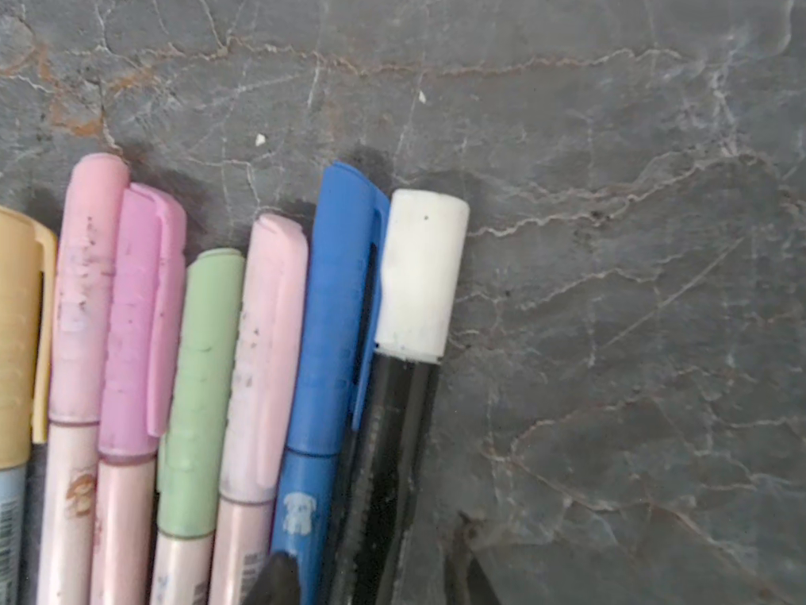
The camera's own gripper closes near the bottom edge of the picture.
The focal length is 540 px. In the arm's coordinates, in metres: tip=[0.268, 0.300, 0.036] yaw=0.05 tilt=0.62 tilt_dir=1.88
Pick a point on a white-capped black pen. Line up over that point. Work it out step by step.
White-capped black pen: at (388, 435)
Going straight down, the gripper lands at: (373, 562)
Gap right in the picture ≈ 0.003 m
Gap up in the picture ≈ 0.024 m
Picture right, in the arm's axes = (cos(yaw), sin(yaw)) = (cos(0.05), sin(0.05)) = (0.999, 0.050)
Picture up, in the arm's axes = (-sin(yaw), cos(yaw)) = (-0.050, 0.999)
Move = gap right * picture right + gap up * picture up = 0.003 * (0.999, 0.050) + 0.024 * (-0.050, 0.999) = (0.002, 0.024) m
Target = tip + move = (0.268, 0.300) + (0.002, 0.024) = (0.270, 0.324) m
Distance to move = sqrt(0.002^2 + 0.024^2) = 0.024 m
Lined up already (within 0.02 m)? 0.024 >= 0.02, so no
